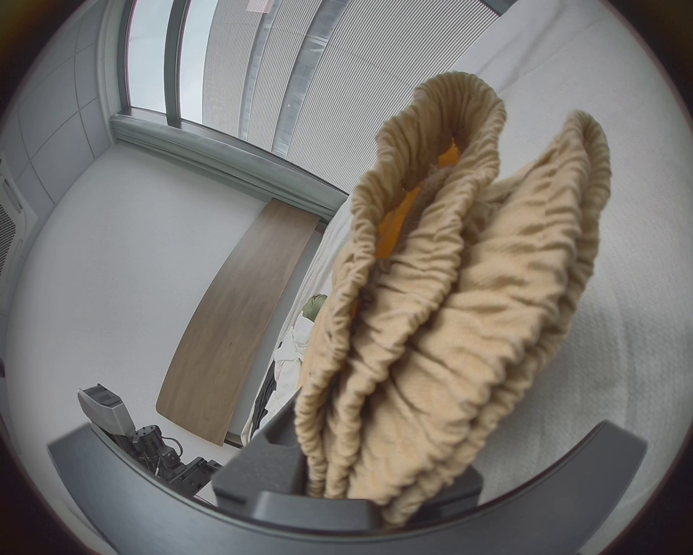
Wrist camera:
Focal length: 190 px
Query: Checking: how far is the spot at pixel [296, 218] from my camera right now? Report lengths in centimeters.
Result: 124.6
Query: How far does the camera sit from the spot at pixel [240, 247]? Report lengths in centimeters.
Result: 102.8
Query: So how far away from us is the spot at pixel [207, 341] in this picture? Report lengths in centimeters.
Result: 77.9
Query: Report the point-to-point distance between the spot at pixel [207, 341] and the spot at pixel [296, 218]. Report lengths in centimeters.
Result: 94.2
Query: the depth at the spot at pixel [178, 280]? Report lengths in centimeters.
Result: 84.8
